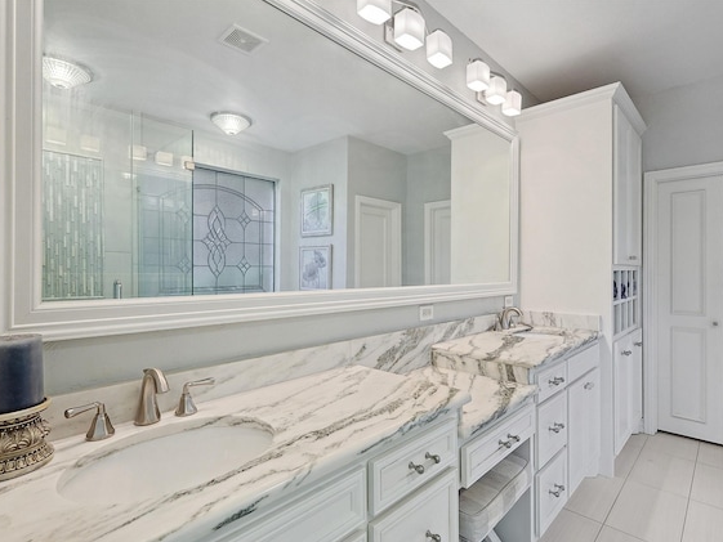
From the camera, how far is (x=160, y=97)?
40.9 inches

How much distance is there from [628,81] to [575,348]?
2192mm

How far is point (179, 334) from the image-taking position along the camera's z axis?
1.06 meters

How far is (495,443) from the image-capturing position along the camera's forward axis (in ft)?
4.34

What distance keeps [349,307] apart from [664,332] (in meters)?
2.82

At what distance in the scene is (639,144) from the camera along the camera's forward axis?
2.91 metres

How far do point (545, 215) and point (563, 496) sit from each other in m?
1.64

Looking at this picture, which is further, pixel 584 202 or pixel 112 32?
pixel 584 202

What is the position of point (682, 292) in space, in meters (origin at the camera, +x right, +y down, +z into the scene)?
(2.43, 0.17, 2.85)

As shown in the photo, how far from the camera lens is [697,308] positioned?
2.80m

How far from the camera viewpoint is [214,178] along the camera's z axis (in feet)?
3.78

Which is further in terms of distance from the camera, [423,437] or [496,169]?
[496,169]

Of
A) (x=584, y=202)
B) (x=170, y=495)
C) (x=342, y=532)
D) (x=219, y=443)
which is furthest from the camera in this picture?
(x=584, y=202)

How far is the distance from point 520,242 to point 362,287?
5.08 feet

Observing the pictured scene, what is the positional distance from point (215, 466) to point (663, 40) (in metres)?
3.18

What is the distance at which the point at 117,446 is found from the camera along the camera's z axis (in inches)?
33.4

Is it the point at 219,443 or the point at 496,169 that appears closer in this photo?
the point at 219,443

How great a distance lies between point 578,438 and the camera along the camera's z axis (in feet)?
6.46

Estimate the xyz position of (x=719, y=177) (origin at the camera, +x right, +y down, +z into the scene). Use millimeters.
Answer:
(2550, -669, 2680)

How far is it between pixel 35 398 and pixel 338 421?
24.4 inches

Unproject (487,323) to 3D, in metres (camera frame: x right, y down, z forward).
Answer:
(0.77, 0.32, 2.32)

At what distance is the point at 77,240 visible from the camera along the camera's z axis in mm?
909

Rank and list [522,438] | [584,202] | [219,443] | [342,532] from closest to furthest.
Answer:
[342,532] < [219,443] < [522,438] < [584,202]
